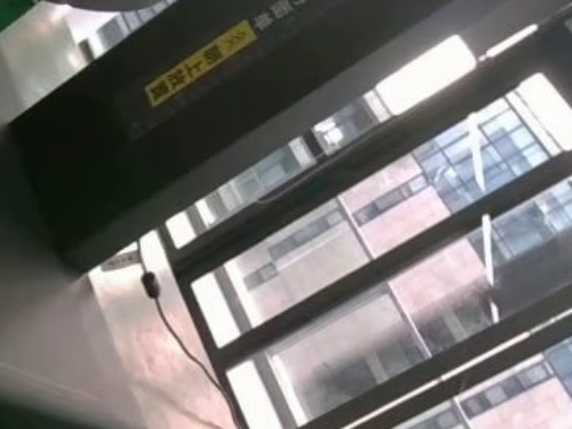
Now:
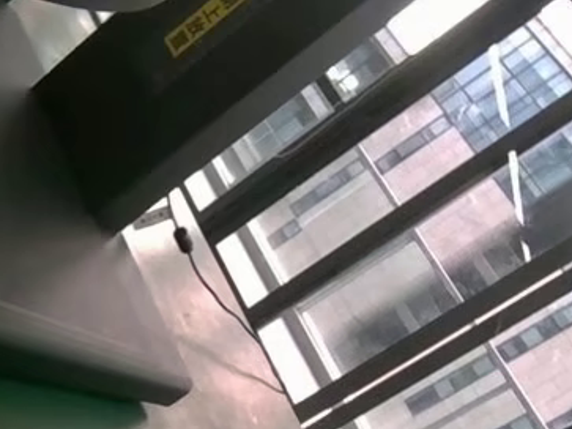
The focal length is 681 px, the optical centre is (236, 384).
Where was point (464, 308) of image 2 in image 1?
[431, 363]
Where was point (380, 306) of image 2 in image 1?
[350, 355]
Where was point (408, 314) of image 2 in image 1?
[378, 365]
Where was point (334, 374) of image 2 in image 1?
[300, 420]
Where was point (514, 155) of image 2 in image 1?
[488, 218]
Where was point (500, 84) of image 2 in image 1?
[477, 149]
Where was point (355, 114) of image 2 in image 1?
[336, 167]
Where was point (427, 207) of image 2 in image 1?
[401, 262]
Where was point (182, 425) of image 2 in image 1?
out of view
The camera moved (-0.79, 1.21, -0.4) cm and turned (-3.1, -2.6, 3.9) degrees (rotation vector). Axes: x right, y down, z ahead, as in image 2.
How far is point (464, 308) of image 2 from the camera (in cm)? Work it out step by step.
Match in image 1: (431, 363)
Lens distortion: small
Corrected for the turn = (431, 363) rotated by (3.1, 2.6, -3.9) degrees = (462, 311)
Shift in y = 311 - 308 = 3 px, too small to triangulate
Depth: about 279.3 cm
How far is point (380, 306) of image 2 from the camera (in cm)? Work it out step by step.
Match in image 1: (350, 355)
Lens distortion: small
Corrected for the turn = (350, 355) rotated by (3.1, 2.6, -3.9) degrees = (379, 309)
Shift in y = 309 - 306 = 3 px, too small to triangulate
Depth: about 301.6 cm
